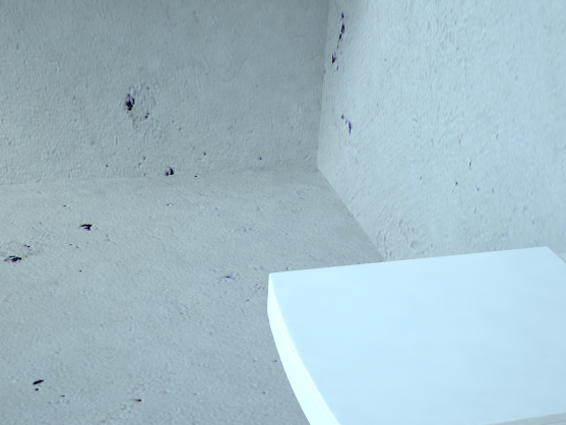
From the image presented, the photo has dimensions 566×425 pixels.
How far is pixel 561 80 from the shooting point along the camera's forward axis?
1.18 metres

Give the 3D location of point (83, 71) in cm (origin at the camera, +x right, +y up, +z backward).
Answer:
(-44, 31, -199)

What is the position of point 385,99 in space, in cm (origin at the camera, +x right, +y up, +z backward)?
(20, 22, -178)

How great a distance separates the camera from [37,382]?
56.6 inches

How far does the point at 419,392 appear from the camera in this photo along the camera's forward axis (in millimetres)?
815

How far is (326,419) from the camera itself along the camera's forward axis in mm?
797

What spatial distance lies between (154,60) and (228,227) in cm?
42

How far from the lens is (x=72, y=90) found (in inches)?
79.0

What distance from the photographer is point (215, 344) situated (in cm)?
155

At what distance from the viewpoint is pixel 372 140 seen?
186 cm

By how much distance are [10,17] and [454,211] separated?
1026 millimetres

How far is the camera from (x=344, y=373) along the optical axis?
84cm

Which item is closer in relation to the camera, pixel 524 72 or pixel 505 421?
pixel 505 421

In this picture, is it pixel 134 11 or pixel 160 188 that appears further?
pixel 160 188

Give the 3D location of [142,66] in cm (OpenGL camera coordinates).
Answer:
(-31, 33, -202)

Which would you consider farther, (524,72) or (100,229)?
(100,229)

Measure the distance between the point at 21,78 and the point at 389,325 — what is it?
131 cm

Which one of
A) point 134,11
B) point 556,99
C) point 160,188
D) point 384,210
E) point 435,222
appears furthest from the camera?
point 160,188

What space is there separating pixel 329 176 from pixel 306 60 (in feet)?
0.92

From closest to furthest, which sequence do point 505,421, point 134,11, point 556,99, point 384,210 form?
1. point 505,421
2. point 556,99
3. point 384,210
4. point 134,11

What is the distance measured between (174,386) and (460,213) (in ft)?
1.79

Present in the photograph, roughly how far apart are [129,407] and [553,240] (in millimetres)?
681

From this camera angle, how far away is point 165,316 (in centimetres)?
162
